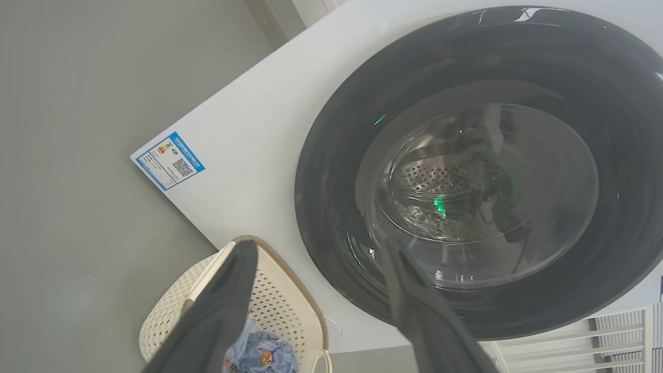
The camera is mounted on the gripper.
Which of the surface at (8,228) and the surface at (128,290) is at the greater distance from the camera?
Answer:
The surface at (128,290) is the farther one.
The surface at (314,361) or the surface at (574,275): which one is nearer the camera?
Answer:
The surface at (574,275) is nearer.
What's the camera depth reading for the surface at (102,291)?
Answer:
That's 0.405 m.
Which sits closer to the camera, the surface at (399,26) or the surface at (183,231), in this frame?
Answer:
It's the surface at (399,26).
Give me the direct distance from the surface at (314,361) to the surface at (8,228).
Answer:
Somewhere around 0.475 m.
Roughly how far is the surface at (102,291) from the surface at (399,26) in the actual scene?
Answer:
It's about 0.489 m.
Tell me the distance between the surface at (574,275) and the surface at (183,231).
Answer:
The distance is about 0.608 m.
